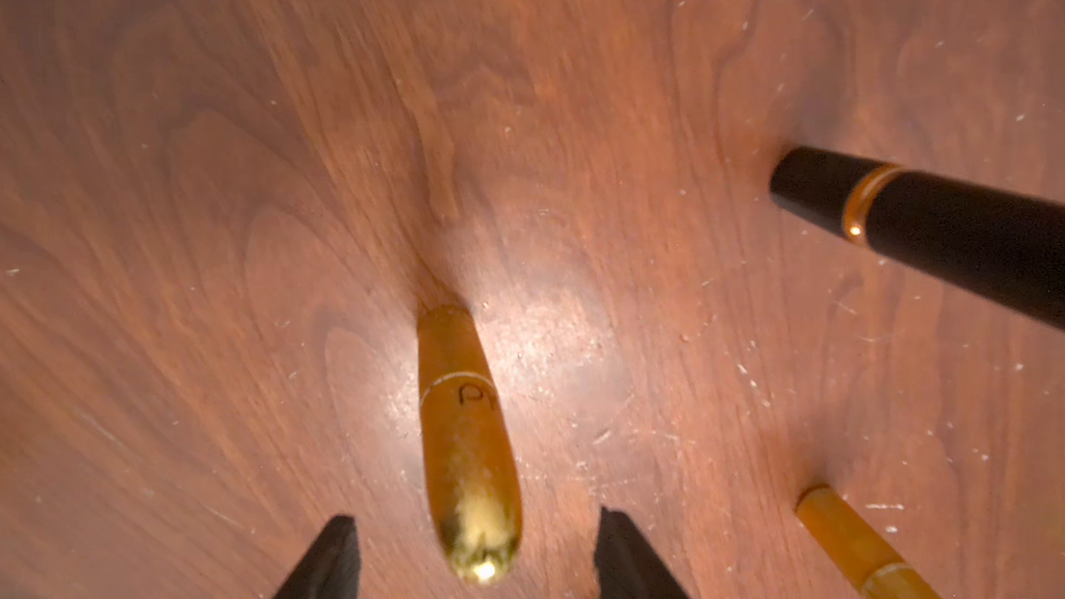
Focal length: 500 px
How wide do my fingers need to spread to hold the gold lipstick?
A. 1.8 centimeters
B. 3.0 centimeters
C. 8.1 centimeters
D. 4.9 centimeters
A. 1.8 centimeters
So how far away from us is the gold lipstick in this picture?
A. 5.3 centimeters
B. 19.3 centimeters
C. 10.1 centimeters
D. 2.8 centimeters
C. 10.1 centimeters
